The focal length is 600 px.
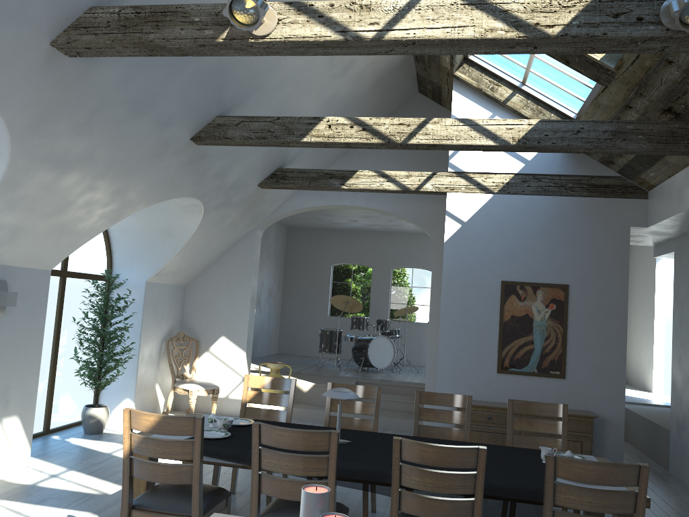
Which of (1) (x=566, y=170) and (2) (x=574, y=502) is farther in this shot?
(1) (x=566, y=170)

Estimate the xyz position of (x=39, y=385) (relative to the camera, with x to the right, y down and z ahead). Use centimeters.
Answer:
(-336, 140, 657)

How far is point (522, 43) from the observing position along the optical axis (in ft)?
10.4

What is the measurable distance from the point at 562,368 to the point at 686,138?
287cm

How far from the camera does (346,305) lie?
1107 cm

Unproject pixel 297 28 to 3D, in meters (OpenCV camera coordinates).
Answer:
(-0.26, -1.28, 3.32)

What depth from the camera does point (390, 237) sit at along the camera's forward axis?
44.6 ft

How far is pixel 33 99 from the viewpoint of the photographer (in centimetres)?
388

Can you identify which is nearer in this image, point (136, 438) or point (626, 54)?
point (136, 438)

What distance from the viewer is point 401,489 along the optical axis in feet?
10.0

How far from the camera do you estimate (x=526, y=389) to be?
21.9 ft

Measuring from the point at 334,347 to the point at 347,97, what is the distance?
552 cm

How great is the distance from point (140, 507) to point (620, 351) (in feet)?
17.3

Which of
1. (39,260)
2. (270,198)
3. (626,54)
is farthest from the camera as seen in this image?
(270,198)

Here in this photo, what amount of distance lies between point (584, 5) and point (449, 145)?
211cm

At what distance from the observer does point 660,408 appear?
907 centimetres

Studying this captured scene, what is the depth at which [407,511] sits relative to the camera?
302 cm

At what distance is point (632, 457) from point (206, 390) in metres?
5.65

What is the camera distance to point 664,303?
10964 millimetres

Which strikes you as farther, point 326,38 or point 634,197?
point 634,197

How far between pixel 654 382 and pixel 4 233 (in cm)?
1063

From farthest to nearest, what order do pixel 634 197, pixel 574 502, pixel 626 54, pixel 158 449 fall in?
pixel 634 197, pixel 626 54, pixel 158 449, pixel 574 502

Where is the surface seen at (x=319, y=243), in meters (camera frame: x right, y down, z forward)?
(-0.59, -0.35, 13.88)
